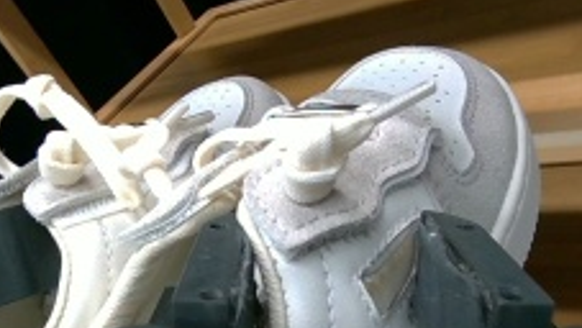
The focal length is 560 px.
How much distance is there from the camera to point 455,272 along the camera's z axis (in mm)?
80

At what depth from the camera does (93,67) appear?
147.4cm

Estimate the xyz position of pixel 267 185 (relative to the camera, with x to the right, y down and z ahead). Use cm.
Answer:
(-0.4, 0.4, 10.6)

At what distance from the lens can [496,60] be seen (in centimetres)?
24.4

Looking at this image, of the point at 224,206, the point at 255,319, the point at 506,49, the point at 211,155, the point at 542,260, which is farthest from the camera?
the point at 542,260

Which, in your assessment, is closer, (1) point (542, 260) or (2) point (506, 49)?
(2) point (506, 49)

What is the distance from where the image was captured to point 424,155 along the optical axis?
123 millimetres

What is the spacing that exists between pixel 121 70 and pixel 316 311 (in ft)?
5.082

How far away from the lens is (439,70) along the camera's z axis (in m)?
0.162

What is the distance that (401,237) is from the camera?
10.3cm

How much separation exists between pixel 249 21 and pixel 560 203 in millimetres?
265

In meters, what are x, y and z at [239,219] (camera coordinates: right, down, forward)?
(-0.009, 0.010, 0.101)

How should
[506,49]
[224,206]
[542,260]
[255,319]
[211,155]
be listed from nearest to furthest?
[255,319] < [224,206] < [211,155] < [506,49] < [542,260]

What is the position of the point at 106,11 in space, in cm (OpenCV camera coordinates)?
(-48.3, -39.5, 149.7)

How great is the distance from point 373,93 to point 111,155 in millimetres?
75

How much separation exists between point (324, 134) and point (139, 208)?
0.071 m

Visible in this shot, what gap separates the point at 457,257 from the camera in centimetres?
8.5

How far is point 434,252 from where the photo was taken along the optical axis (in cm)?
8.9

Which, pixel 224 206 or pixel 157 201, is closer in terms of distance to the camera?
pixel 224 206

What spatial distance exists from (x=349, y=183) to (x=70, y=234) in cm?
8.2

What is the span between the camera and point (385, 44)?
301 mm

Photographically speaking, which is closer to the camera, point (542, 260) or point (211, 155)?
point (211, 155)

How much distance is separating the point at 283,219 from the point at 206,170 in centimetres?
4.4
